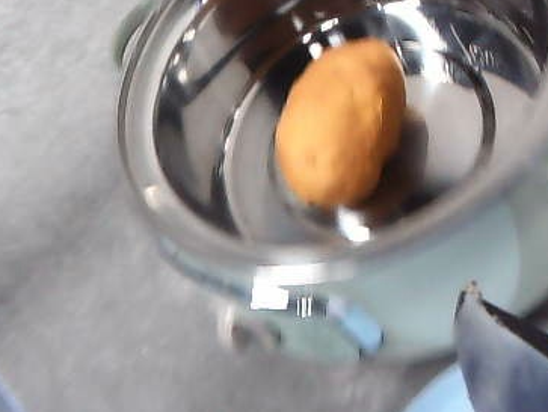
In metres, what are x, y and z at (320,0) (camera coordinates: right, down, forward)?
(0.028, -0.124, 0.409)

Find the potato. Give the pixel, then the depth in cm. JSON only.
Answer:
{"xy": [340, 124], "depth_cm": 34.3}

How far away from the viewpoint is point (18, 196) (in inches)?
22.40

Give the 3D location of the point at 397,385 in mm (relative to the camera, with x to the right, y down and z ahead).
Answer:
(66, 97, 378)

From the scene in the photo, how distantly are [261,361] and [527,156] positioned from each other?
21.7cm

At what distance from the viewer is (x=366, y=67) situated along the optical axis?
350 mm

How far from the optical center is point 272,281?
0.290 m

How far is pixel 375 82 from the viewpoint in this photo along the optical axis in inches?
13.66

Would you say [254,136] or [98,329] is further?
[98,329]

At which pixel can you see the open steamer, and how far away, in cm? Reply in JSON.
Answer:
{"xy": [453, 255], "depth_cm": 27.9}

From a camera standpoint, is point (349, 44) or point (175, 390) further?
point (175, 390)

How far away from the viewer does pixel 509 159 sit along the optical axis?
26.2cm

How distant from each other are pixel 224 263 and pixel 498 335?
189 millimetres

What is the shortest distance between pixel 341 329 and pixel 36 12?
53.2 centimetres

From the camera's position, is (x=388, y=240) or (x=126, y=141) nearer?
(x=388, y=240)

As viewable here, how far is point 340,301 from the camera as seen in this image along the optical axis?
0.292 m

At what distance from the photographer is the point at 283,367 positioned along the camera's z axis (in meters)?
0.409

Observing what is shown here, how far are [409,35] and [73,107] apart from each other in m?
0.314

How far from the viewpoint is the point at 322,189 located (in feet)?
1.146
